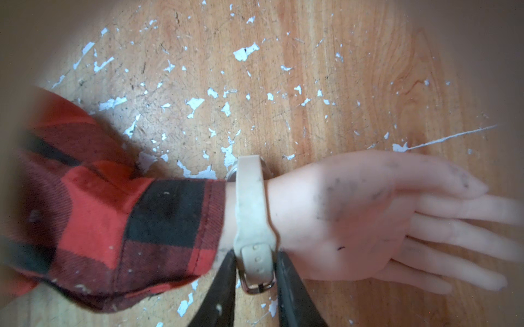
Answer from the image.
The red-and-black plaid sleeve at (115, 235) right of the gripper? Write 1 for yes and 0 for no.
0
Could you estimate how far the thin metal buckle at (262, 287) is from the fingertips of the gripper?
1.0 centimetres
